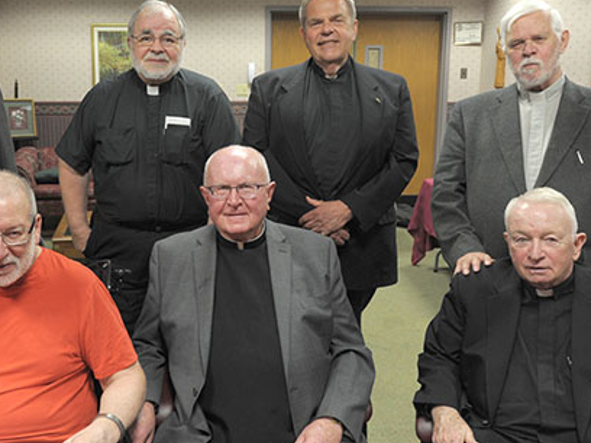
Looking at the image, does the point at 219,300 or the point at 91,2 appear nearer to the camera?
the point at 219,300

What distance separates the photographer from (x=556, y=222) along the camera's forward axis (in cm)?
167

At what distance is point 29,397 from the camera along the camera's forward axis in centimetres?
147

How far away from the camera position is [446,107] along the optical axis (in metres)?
7.63

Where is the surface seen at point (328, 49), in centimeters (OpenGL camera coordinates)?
(11, 59, -230)

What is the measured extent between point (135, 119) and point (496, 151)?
4.01 ft

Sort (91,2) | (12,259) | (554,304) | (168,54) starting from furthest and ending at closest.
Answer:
1. (91,2)
2. (168,54)
3. (554,304)
4. (12,259)

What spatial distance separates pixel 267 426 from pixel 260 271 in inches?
16.1

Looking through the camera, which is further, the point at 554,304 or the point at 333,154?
the point at 333,154

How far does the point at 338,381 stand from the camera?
1.75m

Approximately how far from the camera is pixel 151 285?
5.86 ft

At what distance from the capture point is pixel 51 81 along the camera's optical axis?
24.0ft

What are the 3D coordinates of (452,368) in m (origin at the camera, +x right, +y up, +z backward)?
(0.42, -0.39, -1.79)

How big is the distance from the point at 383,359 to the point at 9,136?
84.5 inches

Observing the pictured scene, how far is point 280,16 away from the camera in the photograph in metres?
7.55

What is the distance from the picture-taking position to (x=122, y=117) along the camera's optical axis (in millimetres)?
2352

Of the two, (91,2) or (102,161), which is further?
(91,2)

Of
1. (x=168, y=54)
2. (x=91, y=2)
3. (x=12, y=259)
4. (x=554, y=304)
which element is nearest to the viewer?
(x=12, y=259)

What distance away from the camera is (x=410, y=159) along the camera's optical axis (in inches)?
97.0

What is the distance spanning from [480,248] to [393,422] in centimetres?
109

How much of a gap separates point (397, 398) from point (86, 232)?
1.56 meters

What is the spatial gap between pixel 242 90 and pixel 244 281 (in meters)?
5.93

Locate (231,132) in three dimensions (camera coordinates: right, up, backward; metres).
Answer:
(-0.24, 0.33, -2.48)
